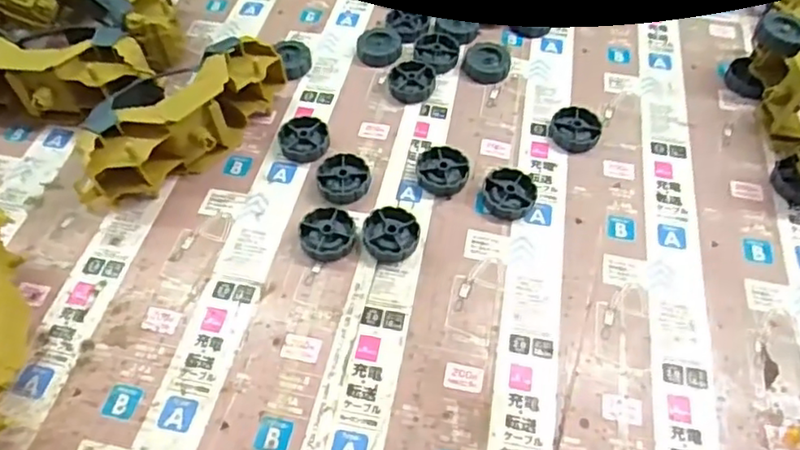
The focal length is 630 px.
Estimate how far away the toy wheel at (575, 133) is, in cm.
49.6
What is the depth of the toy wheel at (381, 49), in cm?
54.7
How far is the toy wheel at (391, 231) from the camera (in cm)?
43.3
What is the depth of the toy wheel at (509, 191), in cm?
45.7
